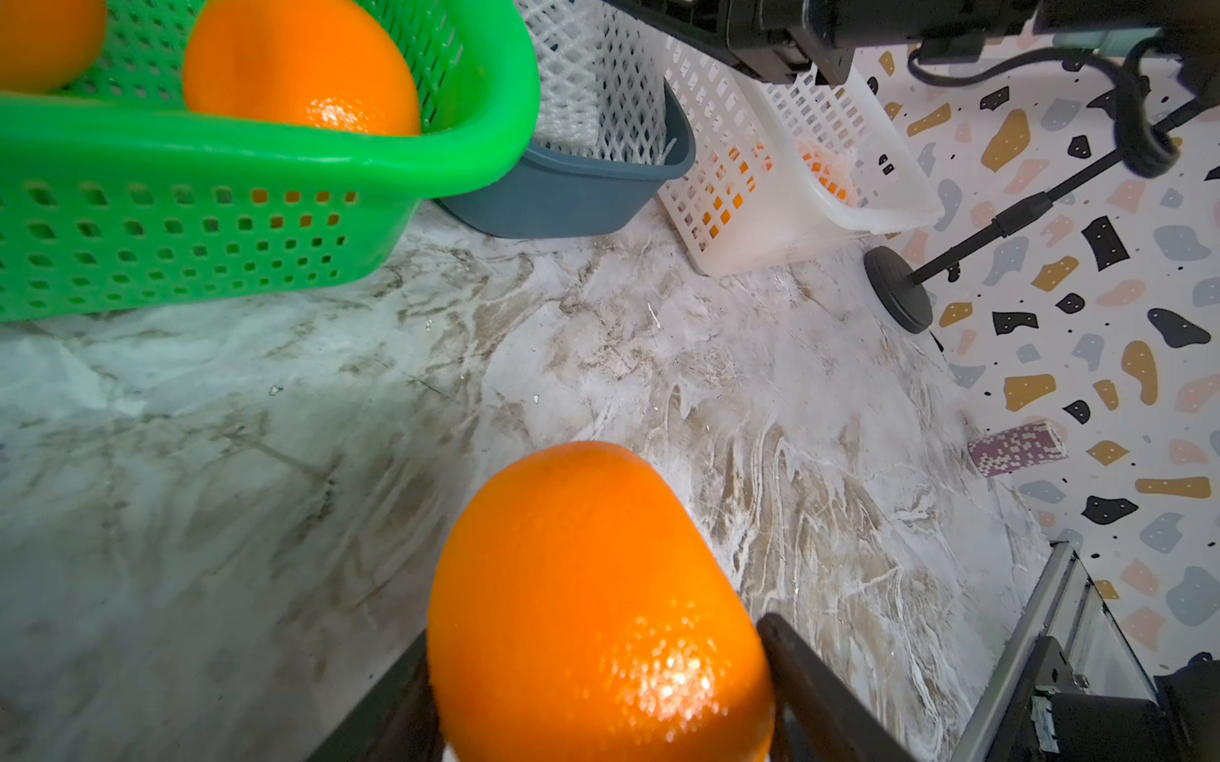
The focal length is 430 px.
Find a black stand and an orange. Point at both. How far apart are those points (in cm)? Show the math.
Black stand: pixel (896, 281), depth ~ 51.3 cm
Orange: pixel (595, 646), depth ~ 6.6 cm
Gap in the image plane ~ 39.0 cm
Depth gap = 51.3 - 6.6 = 44.7 cm
Distance = sqrt(gap in the image plane**2 + depth gap**2) = sqrt(39.0**2 + 44.7**2) = 59.3 cm
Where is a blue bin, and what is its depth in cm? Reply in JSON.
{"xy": [561, 197], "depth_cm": 20.5}
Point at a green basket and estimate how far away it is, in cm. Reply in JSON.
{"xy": [159, 204], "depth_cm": 9.8}
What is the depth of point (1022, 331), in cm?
52.9
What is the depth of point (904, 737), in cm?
25.2
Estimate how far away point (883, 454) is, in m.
0.367
